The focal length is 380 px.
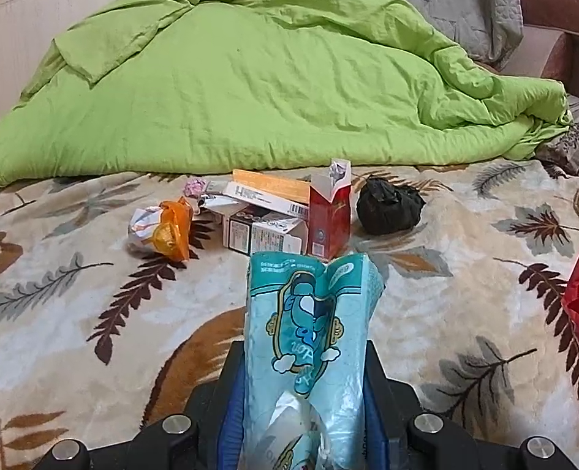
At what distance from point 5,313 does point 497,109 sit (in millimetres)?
855

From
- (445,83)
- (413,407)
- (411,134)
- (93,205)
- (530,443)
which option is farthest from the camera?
(445,83)

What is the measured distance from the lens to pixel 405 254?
14.57 inches

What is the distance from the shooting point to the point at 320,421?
8.6cm

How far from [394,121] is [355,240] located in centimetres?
41.0

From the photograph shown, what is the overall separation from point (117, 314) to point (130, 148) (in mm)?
369

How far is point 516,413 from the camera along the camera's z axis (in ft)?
0.615

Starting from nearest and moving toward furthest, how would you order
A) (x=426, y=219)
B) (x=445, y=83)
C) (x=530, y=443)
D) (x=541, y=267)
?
(x=530, y=443)
(x=541, y=267)
(x=426, y=219)
(x=445, y=83)

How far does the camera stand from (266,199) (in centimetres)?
35.4

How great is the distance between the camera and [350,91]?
0.693 m

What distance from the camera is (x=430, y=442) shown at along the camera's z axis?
2.60 inches

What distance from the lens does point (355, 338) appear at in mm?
101

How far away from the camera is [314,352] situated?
0.331 feet

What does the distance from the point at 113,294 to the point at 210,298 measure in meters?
0.091

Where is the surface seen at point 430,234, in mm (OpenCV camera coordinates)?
(155, -2, 397)

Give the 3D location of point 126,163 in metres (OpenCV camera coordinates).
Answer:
(-0.265, -0.119, 0.567)

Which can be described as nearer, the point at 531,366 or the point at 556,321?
the point at 531,366

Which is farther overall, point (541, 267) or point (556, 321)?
point (541, 267)

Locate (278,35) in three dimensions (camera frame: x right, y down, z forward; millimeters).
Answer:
(-27, -429, 731)

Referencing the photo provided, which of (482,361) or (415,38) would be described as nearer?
(482,361)

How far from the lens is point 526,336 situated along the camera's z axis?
245 mm

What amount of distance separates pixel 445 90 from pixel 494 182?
26.9 cm

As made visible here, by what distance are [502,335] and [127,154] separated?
57.3 cm
